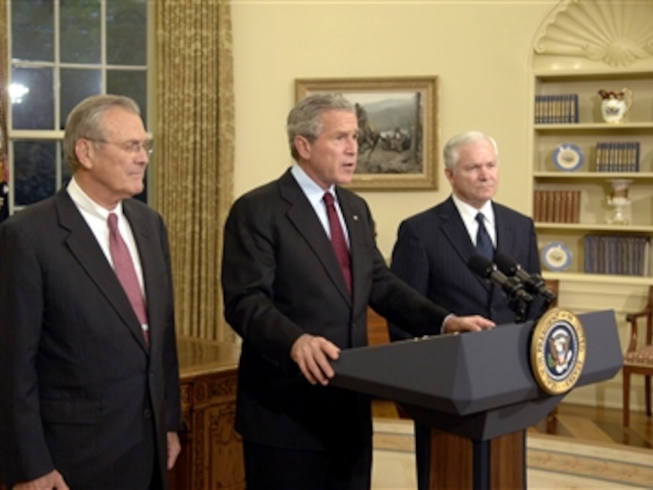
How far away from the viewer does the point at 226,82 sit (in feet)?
21.5

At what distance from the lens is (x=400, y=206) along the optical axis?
653 cm

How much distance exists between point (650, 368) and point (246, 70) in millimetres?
3617

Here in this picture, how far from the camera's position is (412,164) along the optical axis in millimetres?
6504

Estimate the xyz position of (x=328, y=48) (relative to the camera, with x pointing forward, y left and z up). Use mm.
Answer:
(6570, -13, 1482)

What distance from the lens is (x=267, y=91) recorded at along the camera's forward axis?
6689 mm

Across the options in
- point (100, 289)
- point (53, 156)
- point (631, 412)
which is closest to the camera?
point (100, 289)

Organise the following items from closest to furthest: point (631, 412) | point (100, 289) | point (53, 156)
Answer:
point (100, 289)
point (631, 412)
point (53, 156)

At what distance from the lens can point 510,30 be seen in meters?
6.23

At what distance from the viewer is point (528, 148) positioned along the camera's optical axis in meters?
6.23

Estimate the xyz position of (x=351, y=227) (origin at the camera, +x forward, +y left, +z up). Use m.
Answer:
(2.36, -0.07, 0.05)

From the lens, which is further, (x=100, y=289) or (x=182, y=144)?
(x=182, y=144)

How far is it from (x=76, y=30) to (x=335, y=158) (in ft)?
17.2

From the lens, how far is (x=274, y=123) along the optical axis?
6717mm

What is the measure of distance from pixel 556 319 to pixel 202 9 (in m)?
5.35

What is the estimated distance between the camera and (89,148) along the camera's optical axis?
205cm

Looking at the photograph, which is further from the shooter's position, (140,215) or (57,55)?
(57,55)

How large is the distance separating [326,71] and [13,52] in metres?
2.48

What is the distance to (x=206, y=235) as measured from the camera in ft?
21.7

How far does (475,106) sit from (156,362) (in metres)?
4.67

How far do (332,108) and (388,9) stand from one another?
4.47 metres

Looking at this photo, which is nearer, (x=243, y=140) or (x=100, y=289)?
(x=100, y=289)

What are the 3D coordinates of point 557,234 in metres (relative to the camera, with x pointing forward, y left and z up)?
(6.43, -1.71, 0.08)
